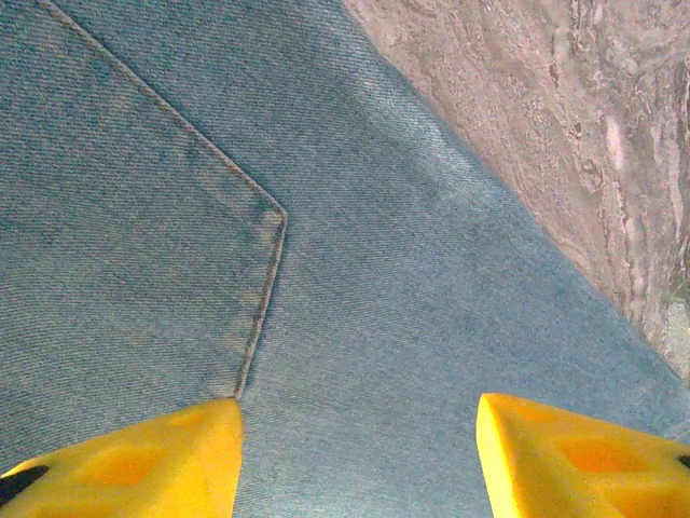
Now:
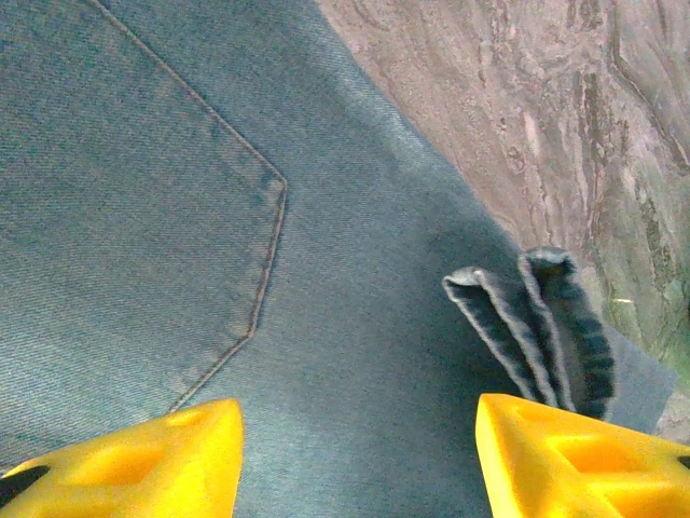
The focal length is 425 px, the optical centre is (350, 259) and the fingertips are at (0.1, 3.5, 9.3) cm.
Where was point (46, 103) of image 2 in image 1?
out of view
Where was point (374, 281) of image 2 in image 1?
[399, 334]
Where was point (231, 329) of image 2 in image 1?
[214, 389]
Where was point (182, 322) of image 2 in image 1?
[154, 378]
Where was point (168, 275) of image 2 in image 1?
[136, 325]
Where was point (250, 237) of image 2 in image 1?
[239, 282]
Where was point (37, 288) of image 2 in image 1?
out of view
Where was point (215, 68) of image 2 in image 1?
[193, 70]
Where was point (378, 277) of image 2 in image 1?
[406, 330]
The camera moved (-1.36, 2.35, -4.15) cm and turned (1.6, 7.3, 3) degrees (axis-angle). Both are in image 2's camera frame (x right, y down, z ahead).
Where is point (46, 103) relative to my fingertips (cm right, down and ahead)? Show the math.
Match in image 1: out of view, so can't triangulate
Depth ≈ 13.7 cm
Right of the camera = (x − centre x) × depth / focal length = (46 − 350) × 13.7 / 425 = -9.8 cm
Down from the camera = (y − centre y) × depth / focal length = (103 − 259) × 13.7 / 425 = -5.0 cm
From the fingertips = (right, down, depth) − fingertips = (-9.8, -5.0, 13.7) − (0.1, 3.5, 9.3) = (-9.9, -8.5, 4.4) cm
Between the fingers? no
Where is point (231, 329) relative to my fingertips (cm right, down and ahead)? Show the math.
Match in image 1: (214, 389)
Lens distortion: small
With the camera's turn undone = (214, 389) rotated by (-1.6, -7.3, -3) degrees = (158, 418)
Disparity in y = 418 − 329 = 89 px
Pixels from centre = 418 − 259 = 159 px
Depth = (focal length × move down − pixels from centre × move ahead) / disparity = (425 × 2.35 − 159 × (-4.15)) / 89 = (998.75 − (-659.85)) / 89 = 1658.6 / 89 = 18.6 cm
Right of the camera = (x − centre x) × depth / focal length = (231 − 350) × 18.6 / 425 = -5.2 cm
Down from the camera = (y − centre y) × depth / focal length = (329 − 259) × 18.6 / 425 = 3.1 cm
From the fingertips = (right, down, depth) − fingertips = (-5.2, 3.1, 18.6) − (0.1, 3.5, 9.3) = (-5.3, -0.4, 9.3) cm
Between the fingers? no
